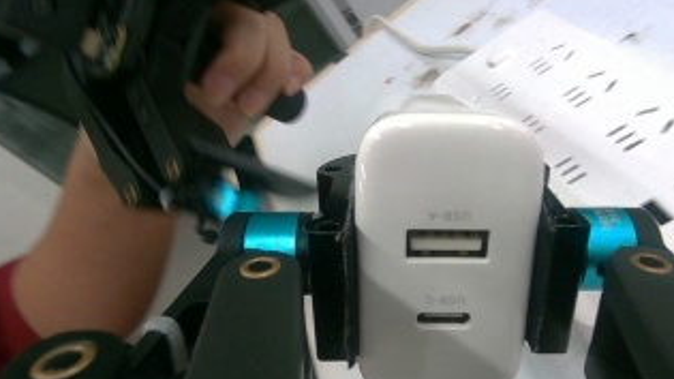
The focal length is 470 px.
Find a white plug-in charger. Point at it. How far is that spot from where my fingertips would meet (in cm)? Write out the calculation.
Where the fingertips would meet: pixel (427, 243), depth ≈ 11.2 cm
White plug-in charger: pixel (450, 178), depth ≈ 8.5 cm
Ahead = object depth - fingertip depth = 8.5 - 11.2 = -2.7 cm
Right of the fingertips ≈ 0.2 cm
Down from the fingertips ≈ -1.3 cm
Straight-line distance = sqrt(ahead^2 + right^2 + down^2) = sqrt((-2.7)^2 + 0.2^2 + (-1.3)^2) = 3.0 cm
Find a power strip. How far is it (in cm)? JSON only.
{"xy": [645, 148], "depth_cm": 18.2}
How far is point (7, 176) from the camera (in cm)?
184.3
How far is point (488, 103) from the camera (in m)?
0.261
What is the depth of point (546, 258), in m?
0.087
